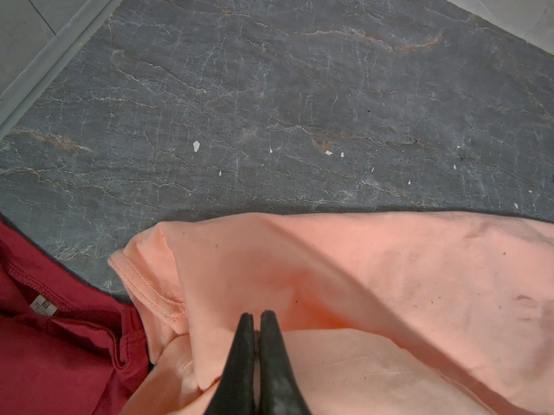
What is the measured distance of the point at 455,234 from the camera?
0.23m

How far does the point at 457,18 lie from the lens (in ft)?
1.02

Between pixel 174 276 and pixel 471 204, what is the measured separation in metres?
0.29

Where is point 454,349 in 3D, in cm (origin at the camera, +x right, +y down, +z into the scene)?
(13.7, 10.3, 19.9)

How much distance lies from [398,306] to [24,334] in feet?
0.88

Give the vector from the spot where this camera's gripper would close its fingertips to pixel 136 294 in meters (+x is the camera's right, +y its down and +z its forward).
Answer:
(-0.092, 0.011, 0.065)

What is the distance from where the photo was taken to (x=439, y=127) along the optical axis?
10.50 inches

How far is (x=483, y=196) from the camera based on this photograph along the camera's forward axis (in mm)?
257

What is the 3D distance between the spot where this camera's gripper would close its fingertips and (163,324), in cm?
10.7

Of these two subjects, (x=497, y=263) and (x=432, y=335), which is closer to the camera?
(x=432, y=335)

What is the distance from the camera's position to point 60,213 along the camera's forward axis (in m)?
0.18

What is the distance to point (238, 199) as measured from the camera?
20.9 cm

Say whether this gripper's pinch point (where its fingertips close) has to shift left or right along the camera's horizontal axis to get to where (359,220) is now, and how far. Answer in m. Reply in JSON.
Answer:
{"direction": "right", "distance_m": 0.081}

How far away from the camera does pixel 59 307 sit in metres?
0.16

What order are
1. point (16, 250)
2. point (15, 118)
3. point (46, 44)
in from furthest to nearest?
point (46, 44) → point (15, 118) → point (16, 250)

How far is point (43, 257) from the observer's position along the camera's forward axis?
0.552 ft

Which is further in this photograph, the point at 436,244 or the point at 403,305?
the point at 436,244

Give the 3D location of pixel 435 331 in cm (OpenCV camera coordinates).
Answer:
(12.4, 9.1, 19.9)

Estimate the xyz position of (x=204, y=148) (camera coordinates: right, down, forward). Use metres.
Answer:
(-0.069, -0.052, 0.212)

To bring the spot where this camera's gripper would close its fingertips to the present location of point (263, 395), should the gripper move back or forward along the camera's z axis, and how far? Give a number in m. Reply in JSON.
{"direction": "back", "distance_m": 0.033}

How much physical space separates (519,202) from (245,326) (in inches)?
12.65

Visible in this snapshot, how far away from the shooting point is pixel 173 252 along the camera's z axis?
6.17 inches

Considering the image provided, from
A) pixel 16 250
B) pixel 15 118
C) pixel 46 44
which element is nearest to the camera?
pixel 16 250

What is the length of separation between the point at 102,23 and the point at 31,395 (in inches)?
11.82

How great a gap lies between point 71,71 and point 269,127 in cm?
19.8

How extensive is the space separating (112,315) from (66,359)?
0.03m

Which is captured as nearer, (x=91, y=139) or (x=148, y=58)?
(x=91, y=139)
